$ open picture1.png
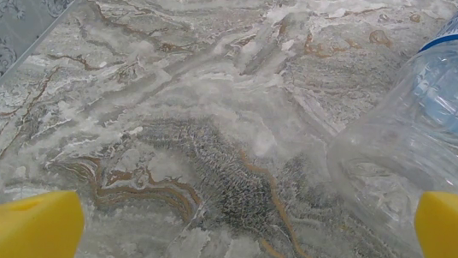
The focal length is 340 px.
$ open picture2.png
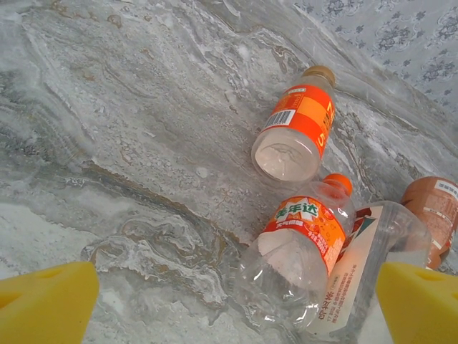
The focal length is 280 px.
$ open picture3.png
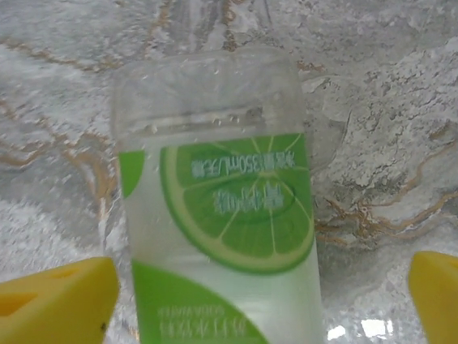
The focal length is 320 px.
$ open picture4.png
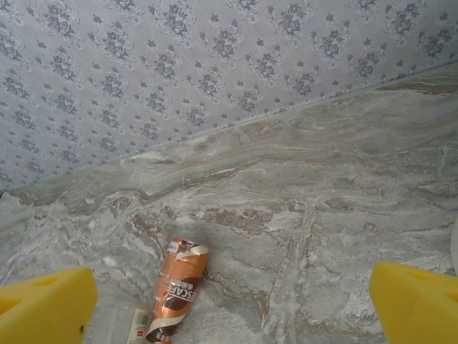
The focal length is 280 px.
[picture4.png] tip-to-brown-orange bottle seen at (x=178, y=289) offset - left: 0.069 meters, down: 0.225 meters, forward: 0.198 meters
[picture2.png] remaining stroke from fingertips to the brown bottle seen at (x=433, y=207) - 0.174 meters
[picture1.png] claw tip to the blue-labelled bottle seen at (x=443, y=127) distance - 0.118 meters
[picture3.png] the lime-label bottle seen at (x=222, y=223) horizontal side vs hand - left
